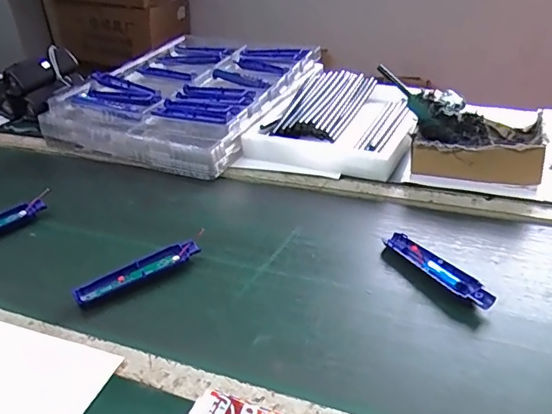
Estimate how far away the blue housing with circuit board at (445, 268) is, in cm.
64.1
